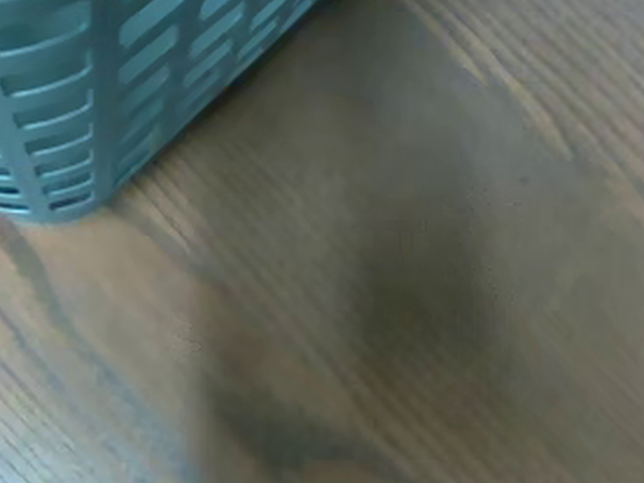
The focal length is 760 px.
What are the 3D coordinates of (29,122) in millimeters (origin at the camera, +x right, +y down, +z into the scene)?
(-82, -33, 206)

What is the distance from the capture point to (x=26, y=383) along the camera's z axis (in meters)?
0.313

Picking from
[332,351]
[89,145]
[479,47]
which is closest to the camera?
[89,145]

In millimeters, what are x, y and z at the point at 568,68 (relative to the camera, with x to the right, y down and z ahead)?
(130, -92, 430)

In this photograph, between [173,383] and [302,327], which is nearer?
[173,383]

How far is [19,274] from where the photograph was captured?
0.327 m

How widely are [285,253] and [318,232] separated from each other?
19mm

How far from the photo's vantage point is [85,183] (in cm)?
27.7

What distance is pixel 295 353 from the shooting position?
345 mm

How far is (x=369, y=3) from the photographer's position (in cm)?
41.6

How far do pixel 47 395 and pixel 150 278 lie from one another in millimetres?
69

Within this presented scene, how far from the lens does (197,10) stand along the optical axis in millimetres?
223

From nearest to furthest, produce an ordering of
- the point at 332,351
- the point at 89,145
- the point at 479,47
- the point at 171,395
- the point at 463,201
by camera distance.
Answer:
the point at 89,145, the point at 171,395, the point at 332,351, the point at 463,201, the point at 479,47

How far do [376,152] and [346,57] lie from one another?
0.055 meters

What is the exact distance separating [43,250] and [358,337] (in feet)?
0.492

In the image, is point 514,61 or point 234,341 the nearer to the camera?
point 234,341

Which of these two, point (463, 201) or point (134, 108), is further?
point (463, 201)

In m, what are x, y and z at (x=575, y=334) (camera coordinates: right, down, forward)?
(0.120, 0.045, 0.380)

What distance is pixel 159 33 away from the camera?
8.38 inches

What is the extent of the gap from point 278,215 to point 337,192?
0.032 m

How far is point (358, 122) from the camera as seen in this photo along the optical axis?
0.391m

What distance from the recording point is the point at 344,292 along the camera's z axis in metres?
0.360

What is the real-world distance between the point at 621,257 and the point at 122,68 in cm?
28.5
